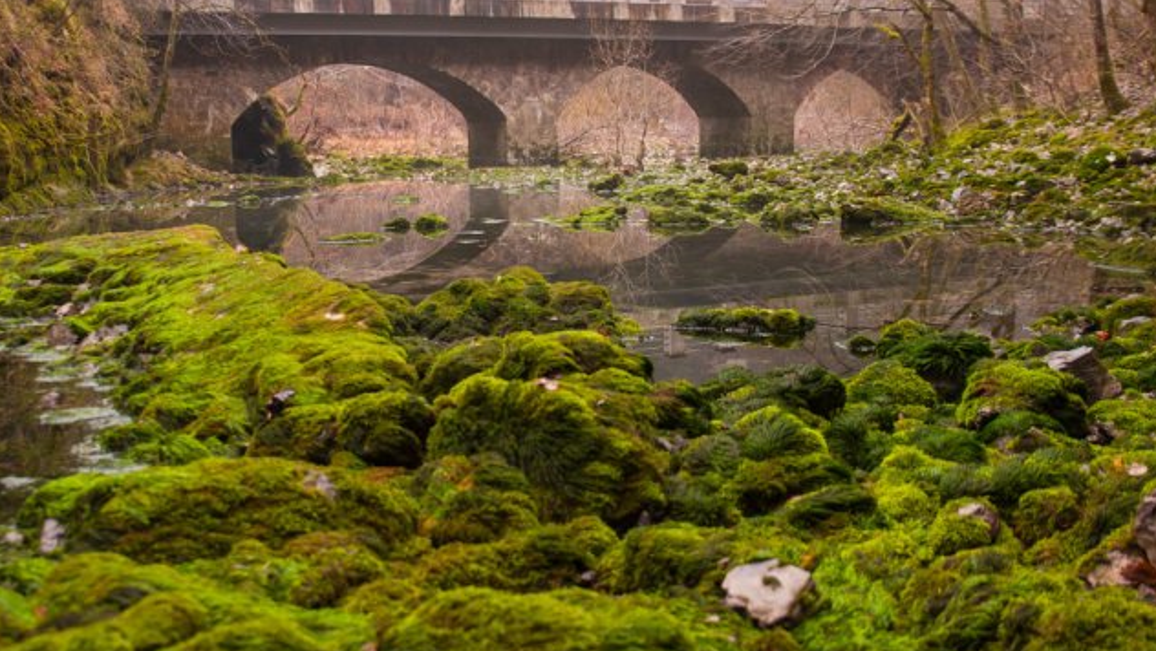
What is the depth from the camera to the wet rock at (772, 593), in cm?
257.4
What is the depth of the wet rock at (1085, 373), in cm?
471.9
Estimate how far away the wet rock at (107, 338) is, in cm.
644.9
